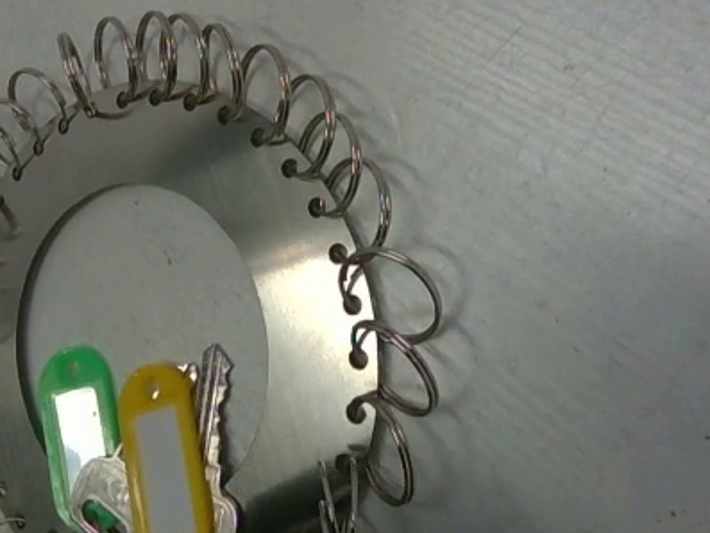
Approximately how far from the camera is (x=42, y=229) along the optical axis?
18.8 centimetres

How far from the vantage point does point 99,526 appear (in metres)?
0.17

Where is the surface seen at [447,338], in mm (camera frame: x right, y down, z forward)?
(18, 14, 139)

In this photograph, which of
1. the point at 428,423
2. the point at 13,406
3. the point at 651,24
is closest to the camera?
the point at 651,24

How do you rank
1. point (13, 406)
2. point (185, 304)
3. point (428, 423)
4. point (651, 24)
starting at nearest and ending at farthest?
point (651, 24) → point (428, 423) → point (185, 304) → point (13, 406)

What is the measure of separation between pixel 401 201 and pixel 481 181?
0.054 ft

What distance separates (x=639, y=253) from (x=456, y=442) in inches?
1.90

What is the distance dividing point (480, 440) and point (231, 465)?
0.06m

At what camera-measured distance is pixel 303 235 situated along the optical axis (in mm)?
152

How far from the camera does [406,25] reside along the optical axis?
0.459 feet

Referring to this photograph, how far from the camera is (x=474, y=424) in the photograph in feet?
0.45

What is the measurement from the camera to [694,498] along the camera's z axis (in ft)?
0.40

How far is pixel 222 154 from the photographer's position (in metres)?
0.16

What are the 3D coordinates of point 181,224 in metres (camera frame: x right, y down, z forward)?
(-0.042, -0.010, 0.167)

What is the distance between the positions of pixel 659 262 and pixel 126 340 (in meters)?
0.12

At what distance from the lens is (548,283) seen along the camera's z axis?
0.429 ft

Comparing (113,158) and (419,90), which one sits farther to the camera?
(113,158)

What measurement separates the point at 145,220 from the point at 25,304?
0.170ft

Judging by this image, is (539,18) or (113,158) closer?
(539,18)

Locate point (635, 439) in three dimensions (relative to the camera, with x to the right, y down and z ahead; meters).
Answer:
(0.047, 0.029, 0.126)

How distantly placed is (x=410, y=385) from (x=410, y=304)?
0.02 metres

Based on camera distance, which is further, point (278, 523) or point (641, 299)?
point (278, 523)

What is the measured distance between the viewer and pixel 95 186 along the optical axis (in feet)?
0.59
